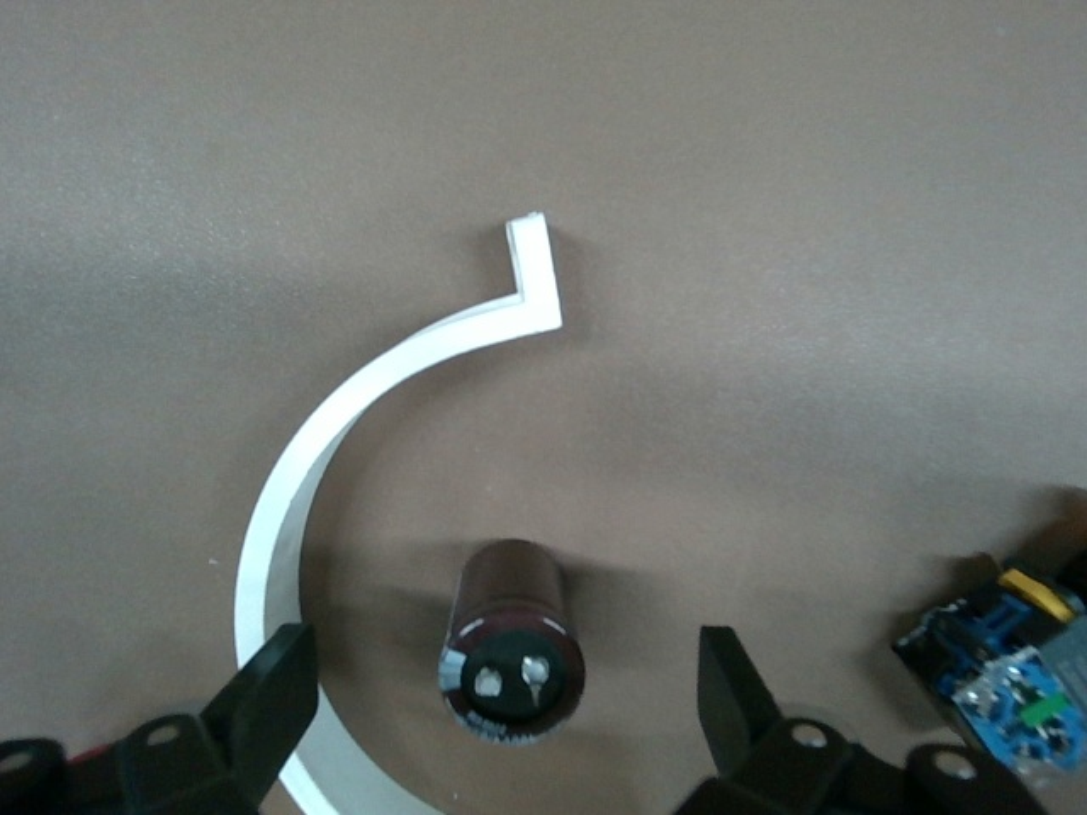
> How far is the capacitor @ x=512, y=666 from me, looking through this camera? [mm] No need to be exact.
Roughly 132 mm
> I'm curious how wide the capacitor @ x=512, y=666 is. [mm] No need to be exact.
Roughly 26 mm
